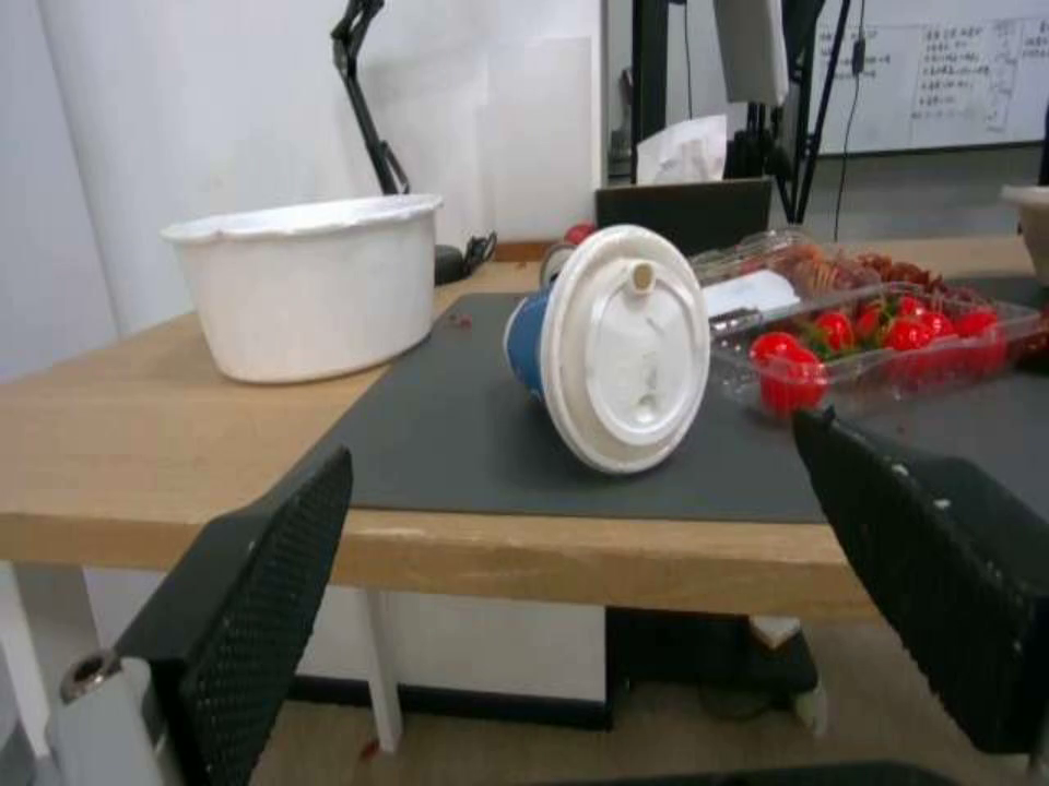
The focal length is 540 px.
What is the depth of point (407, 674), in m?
1.17
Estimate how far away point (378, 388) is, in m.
0.39
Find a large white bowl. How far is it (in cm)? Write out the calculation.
Location: (307, 290)
Opposite edges: (196, 306), (433, 275)
Size in pixels = √((433 - 196)² + (306 - 275)²) = 239 px
True size ≈ 17.9 cm
Depth = focal length · true size / size in pixels = 540 · 17.9 / 239 = 40.4 cm
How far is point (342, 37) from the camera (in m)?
0.73
